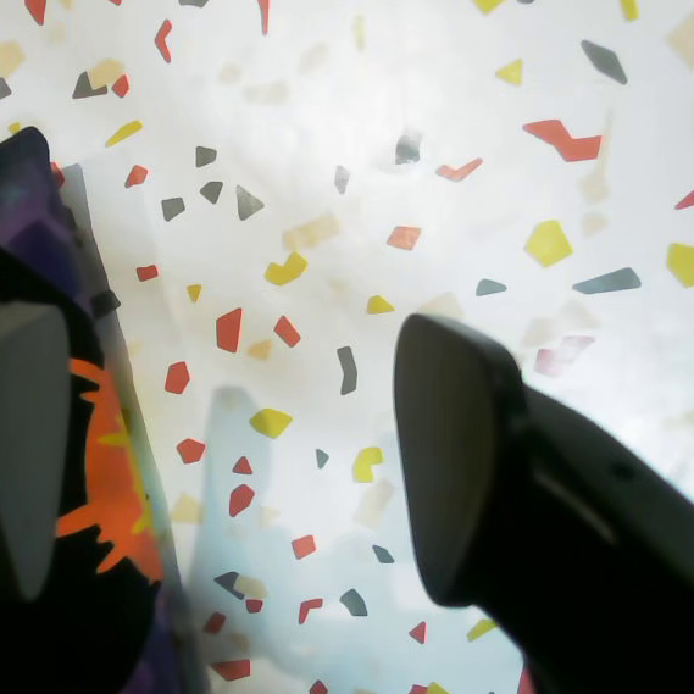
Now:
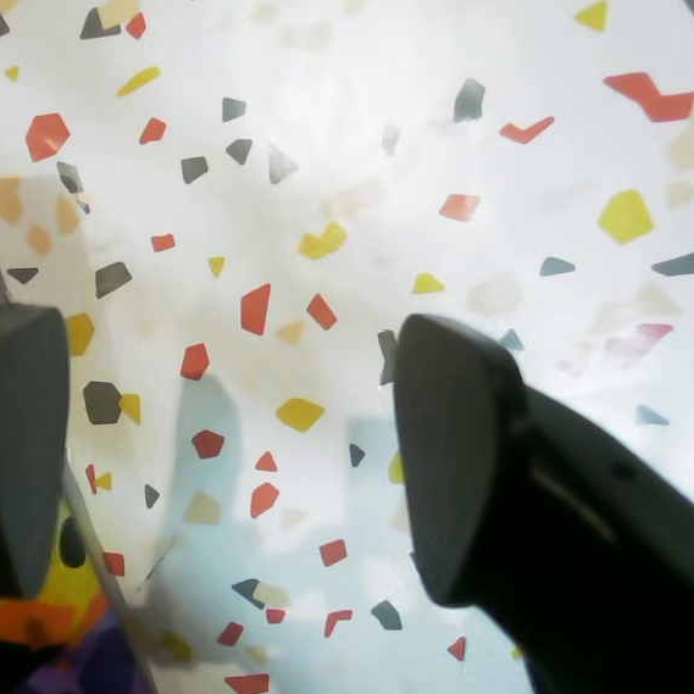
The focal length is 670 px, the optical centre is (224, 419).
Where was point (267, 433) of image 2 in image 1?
[242, 440]
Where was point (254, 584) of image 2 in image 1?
[234, 577]
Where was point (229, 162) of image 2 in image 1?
[203, 202]
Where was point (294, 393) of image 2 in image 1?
[265, 404]
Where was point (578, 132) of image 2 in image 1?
[503, 171]
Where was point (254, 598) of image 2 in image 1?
[234, 589]
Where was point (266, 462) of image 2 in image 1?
[242, 466]
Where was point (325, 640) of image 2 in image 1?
[299, 627]
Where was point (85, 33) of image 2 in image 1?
[77, 93]
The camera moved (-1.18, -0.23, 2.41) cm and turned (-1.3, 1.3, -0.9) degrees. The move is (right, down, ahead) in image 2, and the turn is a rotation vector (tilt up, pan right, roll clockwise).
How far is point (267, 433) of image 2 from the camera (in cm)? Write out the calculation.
In image 1: (242, 440)
Lens distortion: small
Corrected for the turn = (242, 440) rotated by (1.3, -1.3, 0.9) degrees = (227, 425)
Disparity in x = 227 - 267 = -40 px
Pixels from centre = 227 - 224 = 3 px
Depth = (focal length * move right - pixels from centre * move ahead) / disparity = (670 * (-1.18) - 3 * 2.41) / (-40) = (-790.6 - 7.23) / (-40) = -797.83 / (-40) = 19.9 cm
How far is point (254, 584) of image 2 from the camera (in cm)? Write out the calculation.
In image 1: (234, 577)
Lens distortion: small
Corrected for the turn = (234, 577) rotated by (1.3, -1.3, 0.9) degrees = (216, 561)
Disparity in x = 216 - 254 = -38 px
Pixels from centre = 216 - 224 = -8 px
Depth = (focal length * move right - pixels from centre * move ahead) / disparity = (670 * (-1.18) - (-8) * 2.41) / (-38) = (-790.6 - (-19.28)) / (-38) = -771.32 / (-38) = 20.3 cm
